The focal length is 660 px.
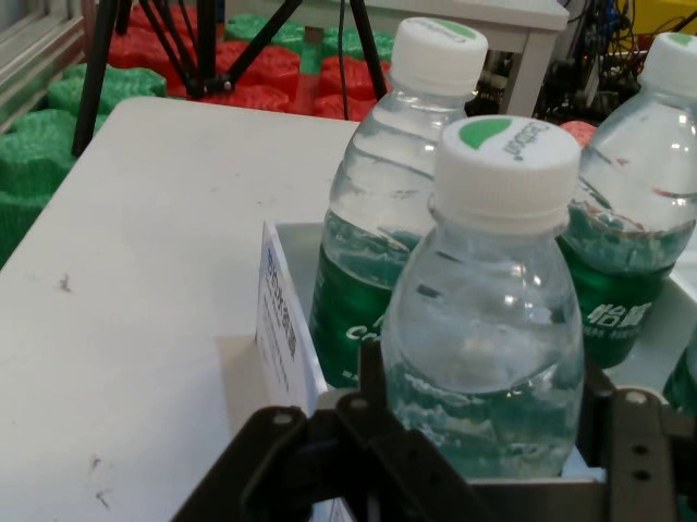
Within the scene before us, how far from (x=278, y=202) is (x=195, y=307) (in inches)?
5.46

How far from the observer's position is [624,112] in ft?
0.943

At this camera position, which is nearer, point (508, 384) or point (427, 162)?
point (508, 384)

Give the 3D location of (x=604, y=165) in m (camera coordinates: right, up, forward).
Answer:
(0.111, 0.041, 0.287)

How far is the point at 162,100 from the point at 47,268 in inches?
10.97

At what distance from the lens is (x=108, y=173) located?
1.672ft

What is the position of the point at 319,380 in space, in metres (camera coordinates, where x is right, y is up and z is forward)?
(-0.011, -0.044, 0.241)

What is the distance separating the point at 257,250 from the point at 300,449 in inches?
12.75

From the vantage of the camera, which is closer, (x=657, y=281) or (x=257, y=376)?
(x=657, y=281)

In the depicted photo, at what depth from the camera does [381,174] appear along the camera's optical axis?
0.800 ft

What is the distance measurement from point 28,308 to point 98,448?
0.373 feet

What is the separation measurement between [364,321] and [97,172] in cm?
32.4

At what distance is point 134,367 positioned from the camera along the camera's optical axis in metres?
0.345

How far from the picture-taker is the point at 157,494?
0.937 ft

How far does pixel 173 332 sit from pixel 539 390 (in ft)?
0.859

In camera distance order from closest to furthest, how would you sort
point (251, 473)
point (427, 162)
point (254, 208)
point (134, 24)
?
1. point (251, 473)
2. point (427, 162)
3. point (254, 208)
4. point (134, 24)

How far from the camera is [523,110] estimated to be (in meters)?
1.215

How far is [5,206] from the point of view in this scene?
632mm

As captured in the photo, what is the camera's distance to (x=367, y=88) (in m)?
0.892

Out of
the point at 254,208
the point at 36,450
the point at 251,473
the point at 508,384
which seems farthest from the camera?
the point at 254,208

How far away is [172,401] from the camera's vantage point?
329 millimetres

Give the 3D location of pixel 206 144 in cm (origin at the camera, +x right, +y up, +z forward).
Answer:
(-12.3, 10.1, 57.1)

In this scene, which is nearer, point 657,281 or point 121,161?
point 657,281
